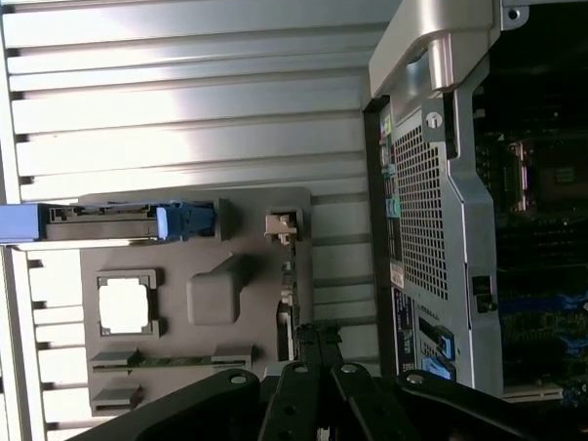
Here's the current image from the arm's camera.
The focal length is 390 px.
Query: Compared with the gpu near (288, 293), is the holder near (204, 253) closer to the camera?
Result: No.
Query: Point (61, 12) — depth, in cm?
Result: 36.4
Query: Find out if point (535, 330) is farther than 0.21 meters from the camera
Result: Yes.
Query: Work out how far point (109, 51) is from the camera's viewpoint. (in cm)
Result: 36.5
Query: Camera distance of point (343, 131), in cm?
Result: 36.6
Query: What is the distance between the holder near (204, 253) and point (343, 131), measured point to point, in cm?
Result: 17.5
